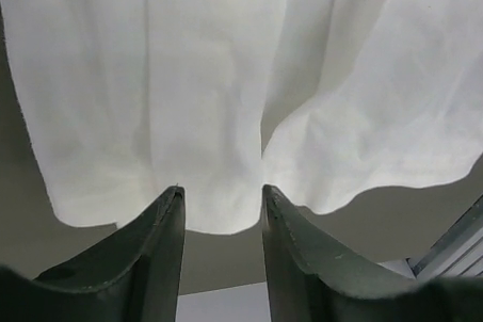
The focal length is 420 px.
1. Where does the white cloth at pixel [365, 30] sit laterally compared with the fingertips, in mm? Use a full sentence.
Measured left/right from the fingertips, the white cloth at pixel [365, 30] sits 47 millimetres to the right.
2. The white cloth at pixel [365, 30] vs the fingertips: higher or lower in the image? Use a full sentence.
In the image, the white cloth at pixel [365, 30] appears higher than the fingertips.
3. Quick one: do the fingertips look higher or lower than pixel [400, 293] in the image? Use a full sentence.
In the image, the fingertips appear higher than pixel [400, 293].
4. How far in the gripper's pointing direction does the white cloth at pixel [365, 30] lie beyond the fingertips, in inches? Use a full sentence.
To be level with the white cloth at pixel [365, 30], the gripper must still advance 1.4 inches.
